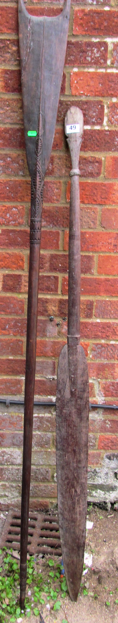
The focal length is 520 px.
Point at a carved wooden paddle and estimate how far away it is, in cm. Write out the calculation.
Pixel: (71, 394)
Opposite edges: (75, 110), (75, 600)
Apparent span = 600 - 110 = 490 px
Real span ~ 160.8 cm
Distance from the camera = focal length * real span / apparent span = 520 * 160.8 / 490 = 170.6 cm
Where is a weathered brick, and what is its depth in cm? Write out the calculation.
Pixel: (62, 307)
Opposite edges: (38, 306), (92, 308)
Apparent span = sqrt((92 - 38)**2 + (308 - 306)**2) = 54 px
Real span ~ 19.5 cm
Distance from the camera = focal length * real span / apparent span = 520 * 19.5 / 54 = 187.8 cm
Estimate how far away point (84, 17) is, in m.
1.678
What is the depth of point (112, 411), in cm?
194.6
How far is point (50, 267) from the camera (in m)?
1.832
